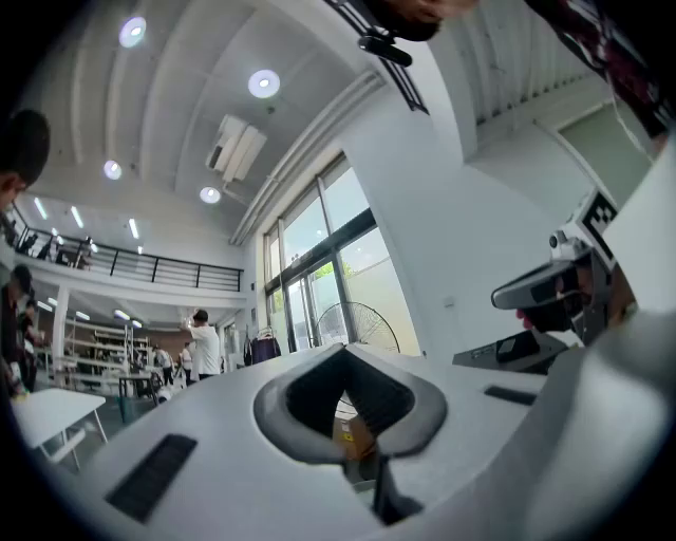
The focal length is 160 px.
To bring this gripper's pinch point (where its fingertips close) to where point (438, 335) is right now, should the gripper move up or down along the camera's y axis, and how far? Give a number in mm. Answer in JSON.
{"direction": "down", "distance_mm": 539}

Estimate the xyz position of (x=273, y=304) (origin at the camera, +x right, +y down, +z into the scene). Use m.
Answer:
(-1.679, 0.929, 3.789)

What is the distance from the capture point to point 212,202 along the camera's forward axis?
3.332m

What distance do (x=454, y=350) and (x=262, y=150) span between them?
187.21 inches

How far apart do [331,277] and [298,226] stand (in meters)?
1.624

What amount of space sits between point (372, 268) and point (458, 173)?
4.910ft

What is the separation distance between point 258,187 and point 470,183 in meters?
4.643

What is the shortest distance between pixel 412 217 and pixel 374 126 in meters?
1.788

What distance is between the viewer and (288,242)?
12.022 feet

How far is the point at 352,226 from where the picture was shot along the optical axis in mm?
2355

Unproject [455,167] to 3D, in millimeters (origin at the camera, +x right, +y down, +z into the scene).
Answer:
(1164, -1013, 1242)

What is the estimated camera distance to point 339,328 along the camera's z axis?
7.561 feet

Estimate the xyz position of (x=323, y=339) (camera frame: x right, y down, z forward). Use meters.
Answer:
(-0.265, 1.174, 2.472)

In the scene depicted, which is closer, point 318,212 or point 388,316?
point 388,316

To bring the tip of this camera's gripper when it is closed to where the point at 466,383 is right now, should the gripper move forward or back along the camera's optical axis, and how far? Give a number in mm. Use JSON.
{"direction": "back", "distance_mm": 64}

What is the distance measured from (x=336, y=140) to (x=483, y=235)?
2.925 m

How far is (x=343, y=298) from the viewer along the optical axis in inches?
90.71

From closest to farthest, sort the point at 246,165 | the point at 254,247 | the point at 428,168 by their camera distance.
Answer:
the point at 428,168 → the point at 246,165 → the point at 254,247

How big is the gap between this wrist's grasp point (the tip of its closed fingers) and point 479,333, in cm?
150.3

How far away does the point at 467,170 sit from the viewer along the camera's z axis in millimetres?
1168

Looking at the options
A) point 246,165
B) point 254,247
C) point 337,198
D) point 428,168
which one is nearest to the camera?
point 428,168

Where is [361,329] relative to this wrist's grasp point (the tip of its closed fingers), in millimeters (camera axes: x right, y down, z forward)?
(283, 767, 1939)

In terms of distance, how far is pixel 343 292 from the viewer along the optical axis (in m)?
2.321

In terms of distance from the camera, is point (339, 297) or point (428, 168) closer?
point (428, 168)

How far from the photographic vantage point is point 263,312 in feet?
12.253

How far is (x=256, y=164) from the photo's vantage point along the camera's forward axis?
3.251 metres
